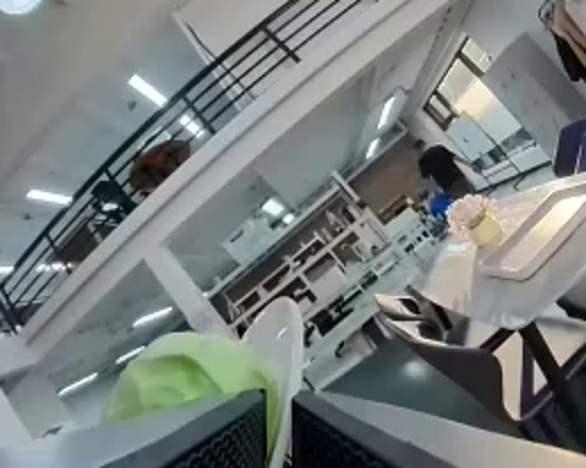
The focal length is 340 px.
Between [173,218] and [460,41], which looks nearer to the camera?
[173,218]

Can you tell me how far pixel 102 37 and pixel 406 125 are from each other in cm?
610.8

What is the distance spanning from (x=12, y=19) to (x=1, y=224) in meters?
3.830

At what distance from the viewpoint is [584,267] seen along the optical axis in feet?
1.967

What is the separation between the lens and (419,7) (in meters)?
3.364

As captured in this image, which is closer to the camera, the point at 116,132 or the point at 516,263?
the point at 516,263

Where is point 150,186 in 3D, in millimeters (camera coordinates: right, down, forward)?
(-1796, -599, 4073)

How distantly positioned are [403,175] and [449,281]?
644.0 centimetres

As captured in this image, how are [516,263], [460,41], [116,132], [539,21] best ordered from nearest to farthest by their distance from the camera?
[516,263] → [539,21] → [460,41] → [116,132]

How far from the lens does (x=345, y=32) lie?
11.055ft

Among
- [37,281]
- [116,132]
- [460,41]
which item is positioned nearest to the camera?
[37,281]

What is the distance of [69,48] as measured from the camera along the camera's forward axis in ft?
12.957

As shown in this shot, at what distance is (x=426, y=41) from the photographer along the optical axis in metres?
4.771

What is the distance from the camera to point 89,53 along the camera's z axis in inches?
159.60

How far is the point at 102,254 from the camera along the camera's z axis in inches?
141.55

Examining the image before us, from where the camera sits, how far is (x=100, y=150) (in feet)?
19.464

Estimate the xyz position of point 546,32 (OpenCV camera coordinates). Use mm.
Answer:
(3136, -2434, 3309)

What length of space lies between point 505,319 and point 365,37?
3597 mm

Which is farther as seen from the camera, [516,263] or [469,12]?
[469,12]

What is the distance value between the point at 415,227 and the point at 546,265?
554.4 cm

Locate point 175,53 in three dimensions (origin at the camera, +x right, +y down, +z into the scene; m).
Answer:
(-1.913, -2.990, 5.031)

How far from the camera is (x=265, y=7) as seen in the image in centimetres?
382.9

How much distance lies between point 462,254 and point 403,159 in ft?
20.802
